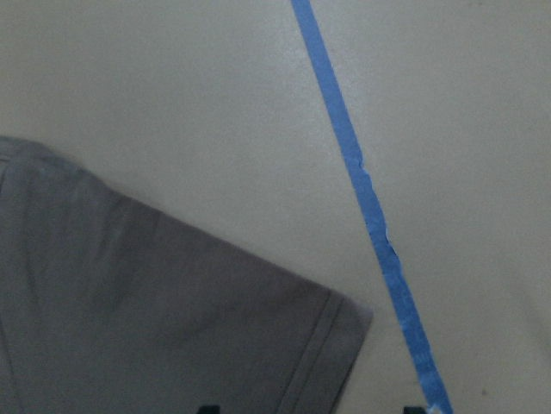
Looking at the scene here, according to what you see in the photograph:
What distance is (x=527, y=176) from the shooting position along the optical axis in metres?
0.200

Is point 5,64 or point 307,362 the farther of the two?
point 5,64

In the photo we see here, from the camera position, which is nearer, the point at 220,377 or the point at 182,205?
the point at 220,377

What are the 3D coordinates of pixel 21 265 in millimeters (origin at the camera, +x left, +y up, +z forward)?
(141, -33, 220)

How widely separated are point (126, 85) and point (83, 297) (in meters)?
0.124

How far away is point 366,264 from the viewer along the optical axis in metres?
0.200

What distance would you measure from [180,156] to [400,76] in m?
0.130

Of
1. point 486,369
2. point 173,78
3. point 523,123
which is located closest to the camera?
point 486,369

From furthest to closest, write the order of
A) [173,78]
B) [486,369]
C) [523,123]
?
1. [173,78]
2. [523,123]
3. [486,369]

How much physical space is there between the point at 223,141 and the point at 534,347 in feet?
0.606

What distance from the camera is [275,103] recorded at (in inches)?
8.82

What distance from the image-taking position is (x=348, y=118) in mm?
217

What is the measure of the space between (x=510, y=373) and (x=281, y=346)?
0.350 feet

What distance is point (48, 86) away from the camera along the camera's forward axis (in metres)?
0.244

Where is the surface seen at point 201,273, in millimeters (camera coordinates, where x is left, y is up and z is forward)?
(39, -36, 209)

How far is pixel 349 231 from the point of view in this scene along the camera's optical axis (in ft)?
0.672

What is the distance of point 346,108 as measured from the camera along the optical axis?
21.9 centimetres

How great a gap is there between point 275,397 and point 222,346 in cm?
3.5

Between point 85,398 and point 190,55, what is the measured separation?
0.641 ft

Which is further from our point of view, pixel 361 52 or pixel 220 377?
pixel 361 52

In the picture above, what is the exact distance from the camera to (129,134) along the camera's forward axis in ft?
0.757

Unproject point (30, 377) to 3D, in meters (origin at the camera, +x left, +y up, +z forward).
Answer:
(0.128, -0.089, 0.206)

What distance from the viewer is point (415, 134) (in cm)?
21.1
